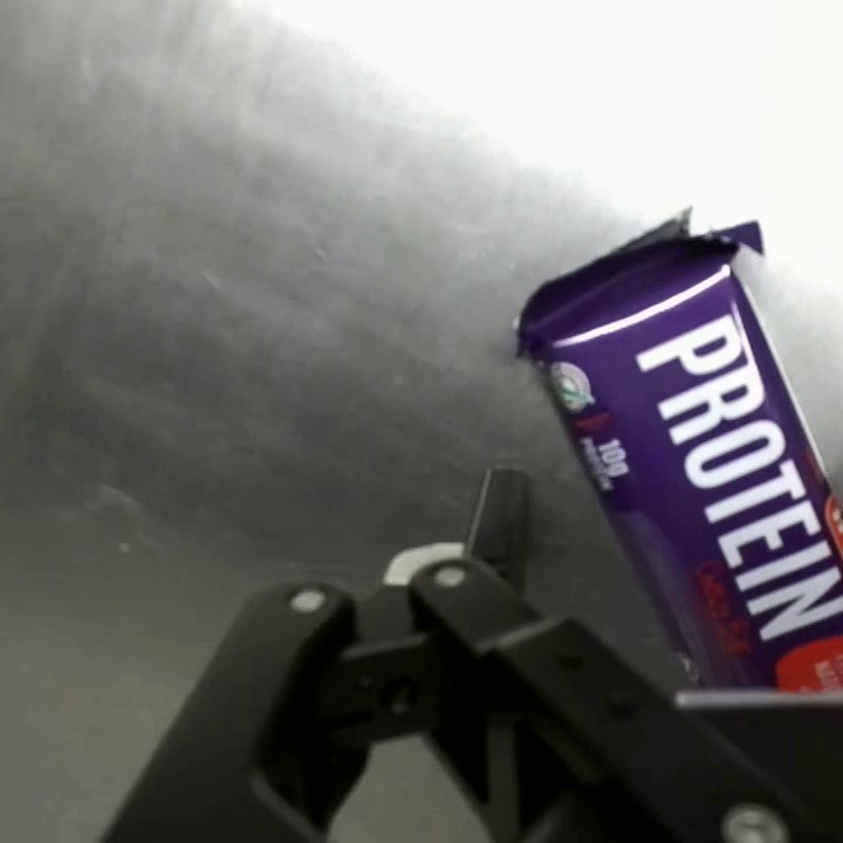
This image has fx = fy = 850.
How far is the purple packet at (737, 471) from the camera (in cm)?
15.0
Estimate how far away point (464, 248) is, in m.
0.158
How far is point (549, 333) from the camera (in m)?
0.143
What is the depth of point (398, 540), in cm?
16.7
